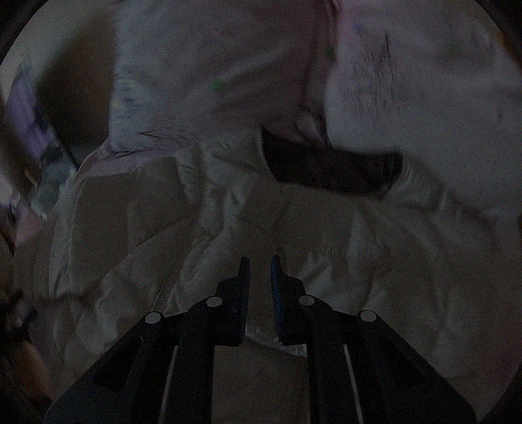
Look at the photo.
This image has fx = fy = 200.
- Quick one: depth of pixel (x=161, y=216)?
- approx. 219 mm
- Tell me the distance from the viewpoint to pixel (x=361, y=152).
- approx. 232 mm
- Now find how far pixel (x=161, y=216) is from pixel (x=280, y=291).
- approx. 187 mm
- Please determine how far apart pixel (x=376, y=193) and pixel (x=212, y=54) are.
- approx. 277 mm
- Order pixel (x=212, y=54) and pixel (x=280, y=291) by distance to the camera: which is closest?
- pixel (x=280, y=291)
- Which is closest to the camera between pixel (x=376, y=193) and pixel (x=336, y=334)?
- pixel (x=336, y=334)
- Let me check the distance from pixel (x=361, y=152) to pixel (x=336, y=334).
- approx. 239 mm
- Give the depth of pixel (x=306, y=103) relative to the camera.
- approx. 255 mm
